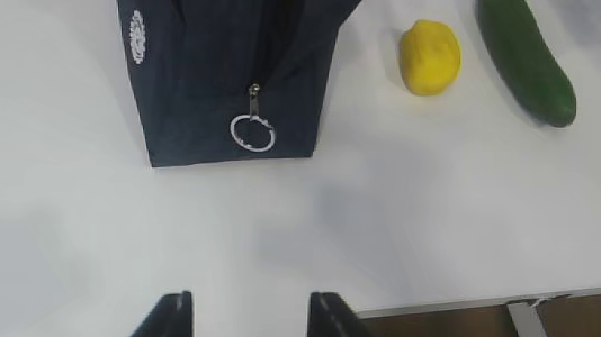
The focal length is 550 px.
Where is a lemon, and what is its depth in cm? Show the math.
Location: (429, 55)
Endpoints: (429, 20), (429, 96)
Apparent size = 96 - 20 = 76 px
Actual size: about 6.1 cm
Depth = focal length * actual size / apparent size = 550 * 6.1 / 76 = 44.1 cm
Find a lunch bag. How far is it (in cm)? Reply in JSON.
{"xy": [230, 44], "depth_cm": 31.2}
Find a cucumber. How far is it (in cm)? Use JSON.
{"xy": [525, 46], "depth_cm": 45.5}
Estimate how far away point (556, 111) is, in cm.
43.7
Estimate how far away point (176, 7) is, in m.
0.301
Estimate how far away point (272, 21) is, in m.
0.304
